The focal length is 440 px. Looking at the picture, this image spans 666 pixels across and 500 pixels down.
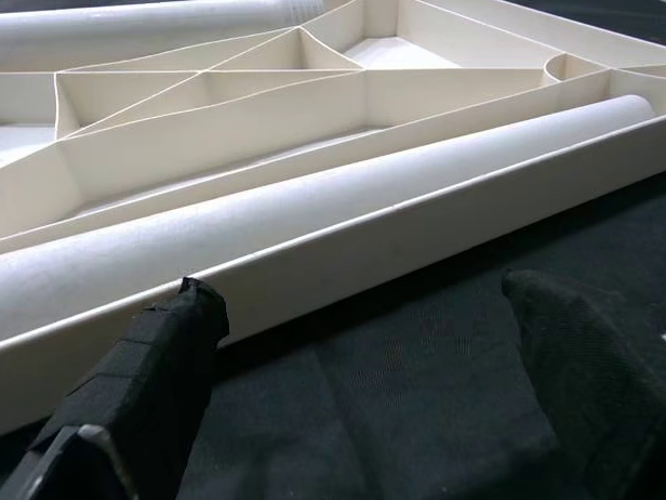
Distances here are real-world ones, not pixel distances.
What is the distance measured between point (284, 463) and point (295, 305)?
49mm

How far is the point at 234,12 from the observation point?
1.050 ft

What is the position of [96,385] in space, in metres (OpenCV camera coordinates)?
(-0.034, 0.019, 0.063)

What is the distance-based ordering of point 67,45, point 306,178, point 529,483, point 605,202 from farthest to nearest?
point 67,45
point 605,202
point 306,178
point 529,483

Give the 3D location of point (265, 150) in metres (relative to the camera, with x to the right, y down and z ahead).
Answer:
(-0.037, -0.054, 0.243)

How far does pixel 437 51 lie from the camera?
35.0 centimetres

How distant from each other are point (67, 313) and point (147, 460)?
0.246 feet

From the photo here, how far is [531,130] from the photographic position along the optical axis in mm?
189

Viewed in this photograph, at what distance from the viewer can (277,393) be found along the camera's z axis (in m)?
0.14

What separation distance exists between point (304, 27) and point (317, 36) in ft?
0.06

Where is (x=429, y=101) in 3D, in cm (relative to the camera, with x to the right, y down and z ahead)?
(5.6, -8.5, 25.3)

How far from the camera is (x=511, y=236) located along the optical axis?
0.627 feet

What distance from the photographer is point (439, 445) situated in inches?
5.04

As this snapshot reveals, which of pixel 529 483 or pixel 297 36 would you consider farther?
pixel 297 36

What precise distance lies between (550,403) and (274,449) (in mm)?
80

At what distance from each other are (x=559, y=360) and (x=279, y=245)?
81 millimetres

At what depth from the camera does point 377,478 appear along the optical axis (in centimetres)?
12.1

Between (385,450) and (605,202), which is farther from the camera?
(605,202)

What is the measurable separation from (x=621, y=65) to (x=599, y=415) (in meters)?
0.27

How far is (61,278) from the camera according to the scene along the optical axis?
0.13 meters

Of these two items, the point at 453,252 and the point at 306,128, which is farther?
the point at 306,128

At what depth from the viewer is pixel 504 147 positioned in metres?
0.18

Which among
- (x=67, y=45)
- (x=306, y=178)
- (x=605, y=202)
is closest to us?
(x=306, y=178)
